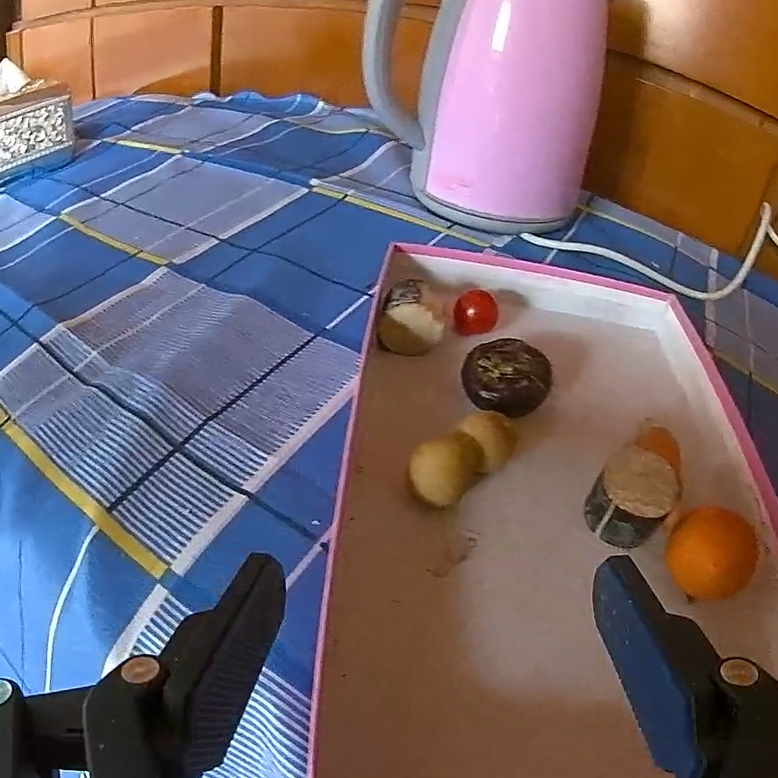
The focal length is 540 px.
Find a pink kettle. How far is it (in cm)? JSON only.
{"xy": [497, 136], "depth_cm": 34.9}
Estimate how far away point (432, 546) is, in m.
0.199
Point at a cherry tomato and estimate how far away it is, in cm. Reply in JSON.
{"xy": [477, 314], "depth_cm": 28.5}
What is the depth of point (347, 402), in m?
0.248
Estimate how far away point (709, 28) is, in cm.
36.4
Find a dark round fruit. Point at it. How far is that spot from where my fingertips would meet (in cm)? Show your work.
Where the fingertips would meet: pixel (435, 557), depth ≈ 13.1 cm
Dark round fruit: pixel (507, 378), depth ≈ 24.3 cm
Ahead = object depth - fingertip depth = 24.3 - 13.1 = 11.2 cm
Right of the fingertips ≈ 3.3 cm
Down from the fingertips ≈ -5.2 cm
Straight-line distance = sqrt(ahead^2 + right^2 + down^2) = sqrt(11.2^2 + 3.3^2 + (-5.2)^2) = 12.8 cm
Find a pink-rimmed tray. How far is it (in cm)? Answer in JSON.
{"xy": [473, 725], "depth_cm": 15.2}
